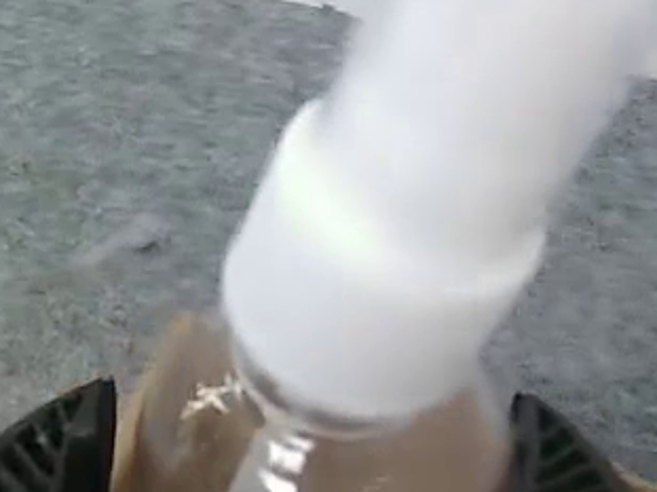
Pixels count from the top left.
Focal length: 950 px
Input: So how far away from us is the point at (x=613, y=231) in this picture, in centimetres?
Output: About 35.3 centimetres from the camera.
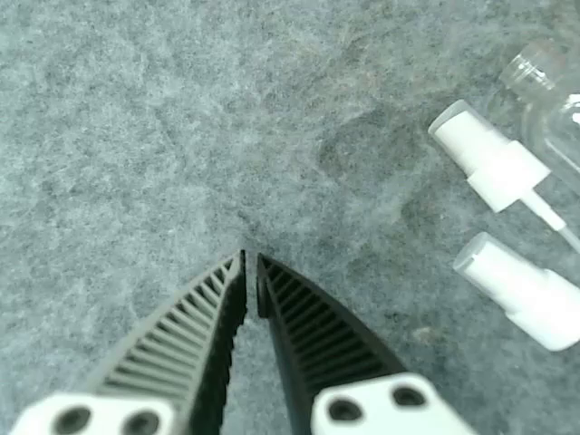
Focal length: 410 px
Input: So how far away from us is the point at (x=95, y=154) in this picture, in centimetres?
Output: About 15.3 centimetres from the camera.
